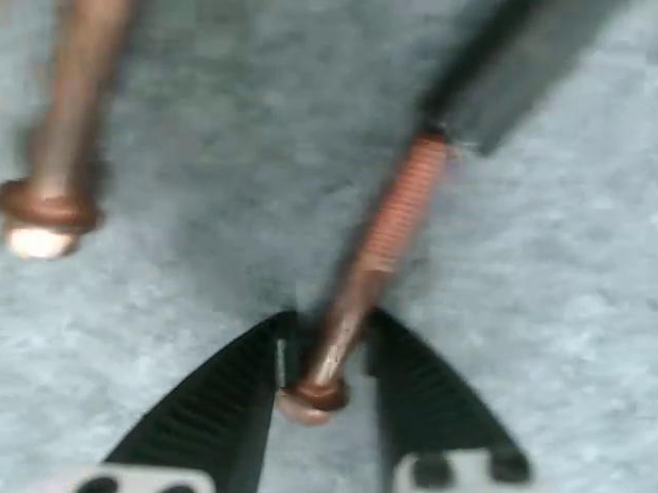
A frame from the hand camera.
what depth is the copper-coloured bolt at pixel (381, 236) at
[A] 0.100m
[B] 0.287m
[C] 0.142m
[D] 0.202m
A
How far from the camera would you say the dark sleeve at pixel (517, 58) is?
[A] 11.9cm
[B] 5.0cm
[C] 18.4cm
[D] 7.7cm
D
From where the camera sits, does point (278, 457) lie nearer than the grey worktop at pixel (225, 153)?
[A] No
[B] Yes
A
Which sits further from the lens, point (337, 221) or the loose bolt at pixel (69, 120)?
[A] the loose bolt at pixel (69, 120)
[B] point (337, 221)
B
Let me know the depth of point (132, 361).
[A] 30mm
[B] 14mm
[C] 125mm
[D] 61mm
C
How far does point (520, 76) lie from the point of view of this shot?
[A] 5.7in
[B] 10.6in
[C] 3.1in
C
